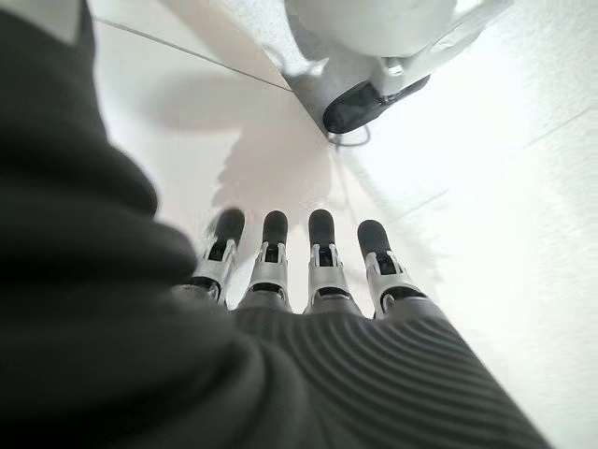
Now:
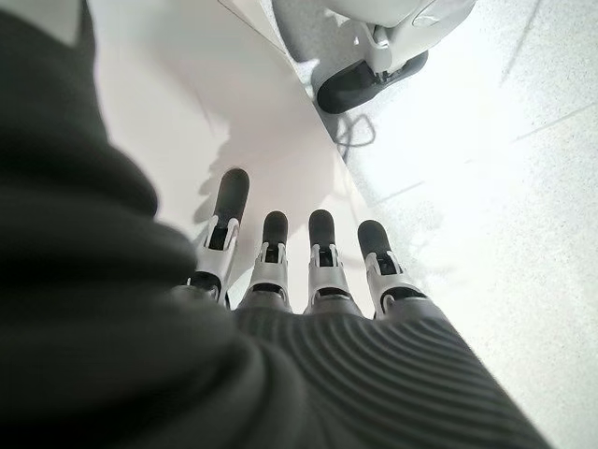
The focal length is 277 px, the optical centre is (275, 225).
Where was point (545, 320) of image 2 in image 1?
[581, 318]
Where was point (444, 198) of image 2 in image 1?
[464, 207]
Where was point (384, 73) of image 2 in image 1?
[391, 95]
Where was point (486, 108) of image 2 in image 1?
[496, 114]
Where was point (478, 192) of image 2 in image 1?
[498, 197]
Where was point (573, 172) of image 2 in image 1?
[592, 169]
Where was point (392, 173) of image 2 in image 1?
[408, 187]
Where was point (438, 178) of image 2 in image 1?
[455, 187]
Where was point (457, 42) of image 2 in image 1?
[459, 54]
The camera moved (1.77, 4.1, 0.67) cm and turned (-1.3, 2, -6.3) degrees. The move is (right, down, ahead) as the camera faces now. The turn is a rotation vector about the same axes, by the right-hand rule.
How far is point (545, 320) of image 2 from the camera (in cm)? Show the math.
Match in image 1: (581, 318)
Lens distortion: too large to triangulate
Depth by eye ≈ 49.9 cm
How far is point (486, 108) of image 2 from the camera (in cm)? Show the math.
Match in image 1: (496, 114)
Lens distortion: small
With the camera's turn undone = (496, 114) rotated by (1.3, -2, 6.3) degrees = (493, 134)
Shift in y = 134 − 108 = 26 px
Pixels from centre = 134 − 225 = -91 px
Depth = (focal length × move down − pixels from centre × move ahead) ÷ shift = (277 × 4.1 − (-91) × 0.67) ÷ 26 = (1135.7 − (-60.97)) ÷ 26 = 1196.67 ÷ 26 = 46.0 cm
